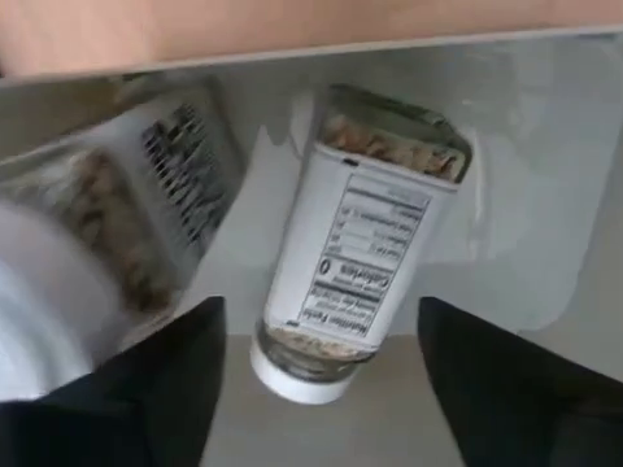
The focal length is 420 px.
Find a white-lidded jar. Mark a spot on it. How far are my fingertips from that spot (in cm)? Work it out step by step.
Where the fingertips would meet: at (330, 311), depth ≈ 11.0 cm
White-lidded jar: at (390, 155), depth ≈ 11.0 cm
Forward = object depth - fingertip depth = 11.0 - 11.0 = 0.0 cm
Right of the fingertips ≈ 1.6 cm
Down from the fingertips ≈ -4.1 cm
Straight-line distance = sqrt(forward^2 + right^2 + down^2) = sqrt(0.0^2 + 1.6^2 + (-4.1)^2) = 4.4 cm
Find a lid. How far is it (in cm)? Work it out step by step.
Location: (309, 393)
Edge pixels: (251, 361), (343, 394)
Span in the image = sqrt((343 - 251)^2 + (394 - 361)^2) = 98 px
Physical span ≈ 3.6 cm
Depth = focal length * physical span / span in the image = 420 * 3.6 / 98 = 15.4 cm
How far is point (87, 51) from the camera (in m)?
0.146
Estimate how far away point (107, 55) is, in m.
0.146
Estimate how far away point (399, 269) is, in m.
0.125
